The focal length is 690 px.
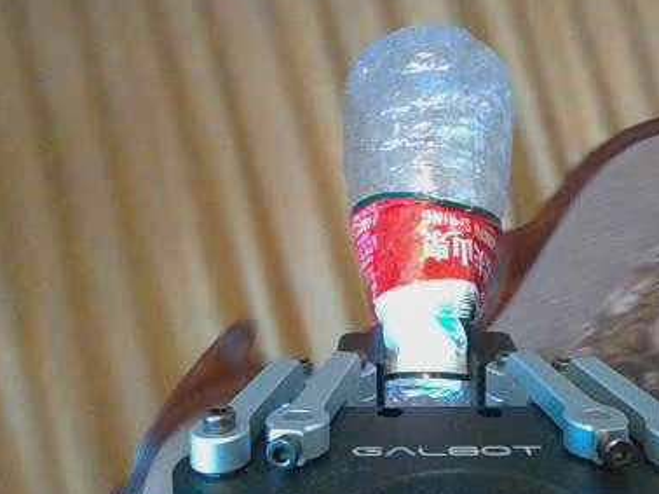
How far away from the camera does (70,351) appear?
6.661 feet

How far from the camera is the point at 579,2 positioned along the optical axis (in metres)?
2.13

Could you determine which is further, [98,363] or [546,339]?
[98,363]

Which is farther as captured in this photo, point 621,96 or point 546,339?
point 621,96

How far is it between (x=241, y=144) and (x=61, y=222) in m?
0.55

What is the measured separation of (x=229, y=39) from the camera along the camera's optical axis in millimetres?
2045

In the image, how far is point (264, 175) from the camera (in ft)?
6.71

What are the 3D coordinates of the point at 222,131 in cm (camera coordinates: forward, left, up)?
(204.0, 31.4, 34.2)

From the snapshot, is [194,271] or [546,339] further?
[194,271]

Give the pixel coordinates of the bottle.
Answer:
(426,189)

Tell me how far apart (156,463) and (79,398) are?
660 mm

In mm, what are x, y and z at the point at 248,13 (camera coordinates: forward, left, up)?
(2047, 244, 706)

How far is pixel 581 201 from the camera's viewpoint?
1.55m

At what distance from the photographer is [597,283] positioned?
4.791ft

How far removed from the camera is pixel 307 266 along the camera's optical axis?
80.72 inches

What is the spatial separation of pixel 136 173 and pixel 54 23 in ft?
1.66

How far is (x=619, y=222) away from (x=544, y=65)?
82.4 centimetres

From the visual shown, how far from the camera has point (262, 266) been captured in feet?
6.71
